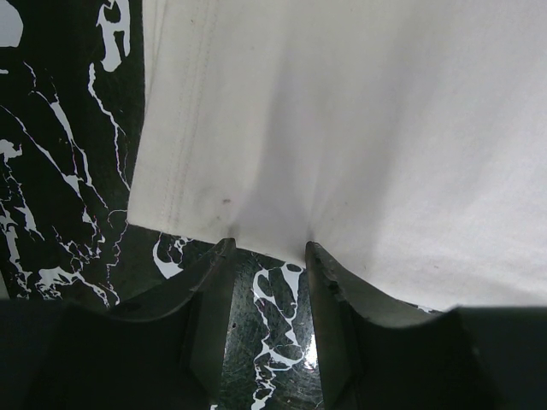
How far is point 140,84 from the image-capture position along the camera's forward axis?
13.4cm

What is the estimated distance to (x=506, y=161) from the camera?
122 millimetres

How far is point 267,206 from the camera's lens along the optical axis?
148 mm

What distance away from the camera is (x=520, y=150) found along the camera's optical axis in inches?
4.70

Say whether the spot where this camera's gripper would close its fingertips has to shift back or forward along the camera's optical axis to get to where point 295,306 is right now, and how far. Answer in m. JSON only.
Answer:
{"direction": "forward", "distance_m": 0.027}

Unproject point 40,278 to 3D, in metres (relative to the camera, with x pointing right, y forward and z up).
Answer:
(-0.142, 0.200, -0.042)

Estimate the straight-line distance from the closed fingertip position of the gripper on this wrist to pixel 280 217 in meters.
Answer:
0.016

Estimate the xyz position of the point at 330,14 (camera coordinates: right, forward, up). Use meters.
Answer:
(0.019, 0.111, 0.065)

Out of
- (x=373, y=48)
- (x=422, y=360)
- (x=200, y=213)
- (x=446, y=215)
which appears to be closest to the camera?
(x=422, y=360)

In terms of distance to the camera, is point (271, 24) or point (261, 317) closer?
point (271, 24)

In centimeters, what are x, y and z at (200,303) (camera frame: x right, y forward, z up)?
(-1.8, 8.0, -2.3)

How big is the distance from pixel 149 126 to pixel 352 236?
0.327 ft

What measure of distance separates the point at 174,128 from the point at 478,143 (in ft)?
0.389

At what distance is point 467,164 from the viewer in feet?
0.409

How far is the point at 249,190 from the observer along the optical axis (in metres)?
0.146

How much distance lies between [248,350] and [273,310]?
3.9 centimetres

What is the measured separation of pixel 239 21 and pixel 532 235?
14.0 cm

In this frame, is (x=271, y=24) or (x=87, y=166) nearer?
(x=271, y=24)

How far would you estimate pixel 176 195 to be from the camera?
15.4cm

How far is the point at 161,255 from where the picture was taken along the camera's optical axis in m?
0.175

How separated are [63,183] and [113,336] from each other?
0.491 feet

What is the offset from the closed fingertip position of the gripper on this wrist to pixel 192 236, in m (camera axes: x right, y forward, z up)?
(-0.038, 0.015, 0.005)

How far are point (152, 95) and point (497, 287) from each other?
17.0 cm

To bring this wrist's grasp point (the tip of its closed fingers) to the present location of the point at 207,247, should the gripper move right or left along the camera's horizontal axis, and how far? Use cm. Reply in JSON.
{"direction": "left", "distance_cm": 3.2}

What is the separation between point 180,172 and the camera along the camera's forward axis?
149mm

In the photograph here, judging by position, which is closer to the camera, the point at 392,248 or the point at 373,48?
the point at 373,48

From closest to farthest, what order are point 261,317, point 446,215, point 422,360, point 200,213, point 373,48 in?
point 422,360 < point 373,48 < point 446,215 < point 200,213 < point 261,317
